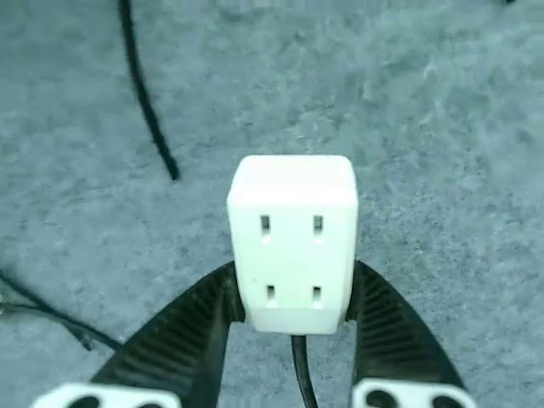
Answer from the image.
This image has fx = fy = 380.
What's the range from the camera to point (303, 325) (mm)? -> About 113 mm
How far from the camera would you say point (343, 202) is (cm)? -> About 9.3 cm
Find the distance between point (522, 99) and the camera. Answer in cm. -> About 15.9 cm
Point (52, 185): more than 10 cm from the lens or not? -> Yes
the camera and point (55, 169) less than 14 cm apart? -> No
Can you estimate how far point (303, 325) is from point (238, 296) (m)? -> About 0.021 m
